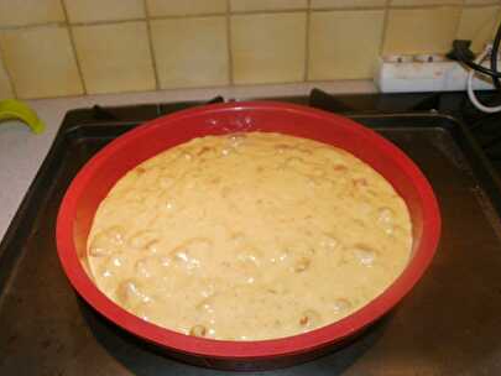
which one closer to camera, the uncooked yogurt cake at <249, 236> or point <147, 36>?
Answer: The uncooked yogurt cake at <249, 236>
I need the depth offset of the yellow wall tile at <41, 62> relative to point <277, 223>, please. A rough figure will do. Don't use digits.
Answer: Fifteen centimetres
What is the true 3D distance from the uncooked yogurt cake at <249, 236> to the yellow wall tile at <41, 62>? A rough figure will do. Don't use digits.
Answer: Thirty-three centimetres
